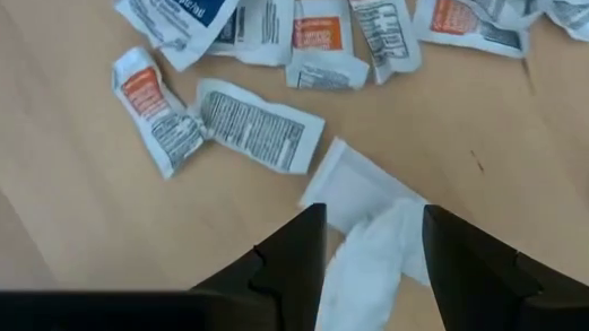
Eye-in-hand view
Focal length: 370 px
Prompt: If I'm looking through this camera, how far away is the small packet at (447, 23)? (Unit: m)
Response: 0.153 metres

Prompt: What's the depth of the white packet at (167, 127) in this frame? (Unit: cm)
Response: 15.9 centimetres

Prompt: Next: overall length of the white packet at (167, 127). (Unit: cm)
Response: 5.3 centimetres

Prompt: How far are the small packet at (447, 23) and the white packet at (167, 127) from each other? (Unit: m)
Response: 0.128 metres

